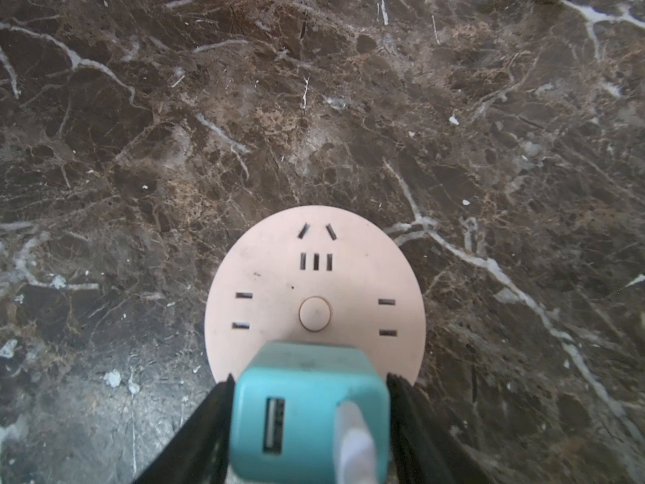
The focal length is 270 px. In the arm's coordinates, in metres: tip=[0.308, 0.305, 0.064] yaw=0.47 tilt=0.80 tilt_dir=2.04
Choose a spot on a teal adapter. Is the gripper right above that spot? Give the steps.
Teal adapter: at (297, 382)
Spot straight below the gripper: (312, 395)
Gap right in the picture ≈ -0.004 m
Gap up in the picture ≈ 0.008 m
Picture right, in the arm's axes = (cos(yaw), sin(yaw)) = (cos(0.47), sin(0.47)) = (0.892, 0.453)
Picture up, in the arm's axes = (-sin(yaw), cos(yaw)) = (-0.453, 0.892)
Move = gap right × picture right + gap up × picture up = -0.004 × (0.892, 0.453) + 0.008 × (-0.453, 0.892) = (-0.007, 0.005) m
New position = tip + move = (0.308, 0.305) + (-0.007, 0.005) = (0.301, 0.310) m
Distance to move = √((-0.007)² + 0.005²) = 0.009 m
Lined up (within 0.02 m)? 0.009 < 0.02, so yes
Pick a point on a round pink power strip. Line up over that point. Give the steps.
Round pink power strip: at (316, 279)
Spot straight below the gripper: (312, 395)
Gap right in the picture ≈ 0.001 m
Gap up in the picture ≈ 0.042 m
Picture right, in the arm's axes = (cos(yaw), sin(yaw)) = (cos(0.47), sin(0.47)) = (0.892, 0.453)
Picture up, in the arm's axes = (-sin(yaw), cos(yaw)) = (-0.453, 0.892)
Move = gap right × picture right + gap up × picture up = 0.001 × (0.892, 0.453) + 0.042 × (-0.453, 0.892) = (-0.018, 0.038) m
New position = tip + move = (0.308, 0.305) + (-0.018, 0.038) = (0.290, 0.343) m
Distance to move = √((-0.018)² + 0.038²) = 0.042 m
Lined up before the move (within 0.02 m)? 0.042 ≥ 0.02, so no
